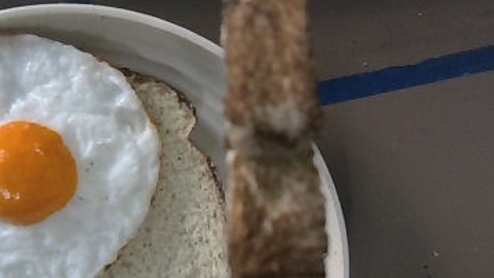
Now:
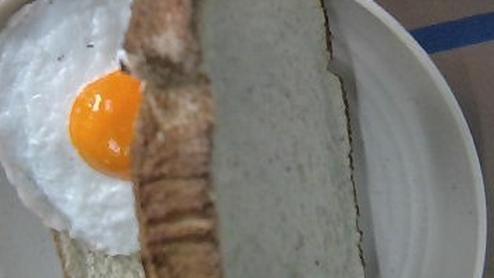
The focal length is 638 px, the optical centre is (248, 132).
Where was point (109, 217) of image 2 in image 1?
[1, 260]
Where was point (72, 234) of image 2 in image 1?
out of view
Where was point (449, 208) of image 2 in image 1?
hidden
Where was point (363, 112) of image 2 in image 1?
hidden
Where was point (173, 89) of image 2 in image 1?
moved
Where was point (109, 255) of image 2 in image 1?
out of view
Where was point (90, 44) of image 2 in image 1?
out of view
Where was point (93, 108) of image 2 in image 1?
out of view
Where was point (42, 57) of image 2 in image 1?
out of view
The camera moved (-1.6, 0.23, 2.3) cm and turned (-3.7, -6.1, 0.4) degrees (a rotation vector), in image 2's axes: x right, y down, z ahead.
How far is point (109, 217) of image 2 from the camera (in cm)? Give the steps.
Same point in image 1: (1, 260)
Lens distortion: small
With the camera's turn undone = (1, 260) rotated by (3.7, 6.1, -0.4) degrees = (79, 215)
Disparity in x = 79 - 109 = -30 px
Pixels from centre = 79 - 248 = -169 px
Depth = (focal length · move right - pixels from centre · move ahead) / disparity = (638 · (-1.6) - (-169) · 2.3) / (-30) = (-1020.8 - (-388.7)) / (-30) = -632.1 / (-30) = 21.1 cm
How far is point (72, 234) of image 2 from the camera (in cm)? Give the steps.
Same point in image 1: out of view, so can't triangulate
Depth ≈ 20.9 cm
